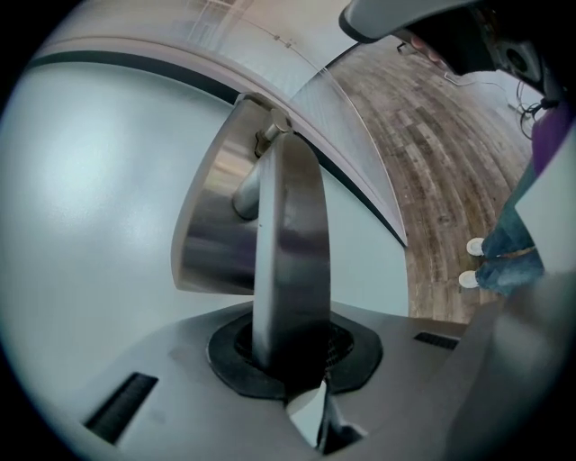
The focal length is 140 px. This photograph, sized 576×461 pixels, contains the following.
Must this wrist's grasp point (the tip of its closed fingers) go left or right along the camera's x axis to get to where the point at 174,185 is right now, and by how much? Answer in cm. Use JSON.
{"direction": "left", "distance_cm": 8.8}

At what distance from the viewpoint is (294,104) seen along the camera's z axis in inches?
6.15

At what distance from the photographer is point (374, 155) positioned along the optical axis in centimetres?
78.9

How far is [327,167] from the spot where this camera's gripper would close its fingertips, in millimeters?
212

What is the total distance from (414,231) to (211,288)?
3.286 feet

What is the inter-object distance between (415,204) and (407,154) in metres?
0.425

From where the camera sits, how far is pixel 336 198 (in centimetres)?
23.6

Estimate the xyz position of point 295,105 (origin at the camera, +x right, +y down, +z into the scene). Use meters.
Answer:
(0.008, -0.182, 0.157)

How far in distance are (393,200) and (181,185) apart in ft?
3.282

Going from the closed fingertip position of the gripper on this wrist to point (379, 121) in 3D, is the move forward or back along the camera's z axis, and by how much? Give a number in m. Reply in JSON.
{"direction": "forward", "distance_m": 0.855}

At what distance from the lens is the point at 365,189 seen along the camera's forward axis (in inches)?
11.41

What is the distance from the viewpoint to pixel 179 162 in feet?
0.260

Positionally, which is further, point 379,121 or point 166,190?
point 379,121

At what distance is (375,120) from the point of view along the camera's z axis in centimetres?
99.2

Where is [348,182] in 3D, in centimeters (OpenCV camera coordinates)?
(12.0, -9.9, 25.9)

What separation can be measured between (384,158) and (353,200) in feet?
3.237

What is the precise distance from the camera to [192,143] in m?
0.088

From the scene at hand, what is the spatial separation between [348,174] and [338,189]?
0.121 feet

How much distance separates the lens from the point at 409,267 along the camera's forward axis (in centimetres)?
62.5

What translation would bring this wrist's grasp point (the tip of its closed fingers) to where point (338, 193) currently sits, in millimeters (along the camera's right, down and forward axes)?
(85, -125, 138)

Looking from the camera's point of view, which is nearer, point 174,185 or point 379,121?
point 174,185

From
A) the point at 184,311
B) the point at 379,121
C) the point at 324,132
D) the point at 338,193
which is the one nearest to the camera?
the point at 184,311

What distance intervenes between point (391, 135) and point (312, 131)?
127.8cm

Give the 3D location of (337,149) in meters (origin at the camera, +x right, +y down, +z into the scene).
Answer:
(0.083, -0.144, 0.212)

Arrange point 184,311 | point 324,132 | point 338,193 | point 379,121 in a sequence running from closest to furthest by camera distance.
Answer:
point 184,311
point 324,132
point 338,193
point 379,121

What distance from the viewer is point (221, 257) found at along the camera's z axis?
76 millimetres

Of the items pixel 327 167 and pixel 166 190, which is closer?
pixel 166 190
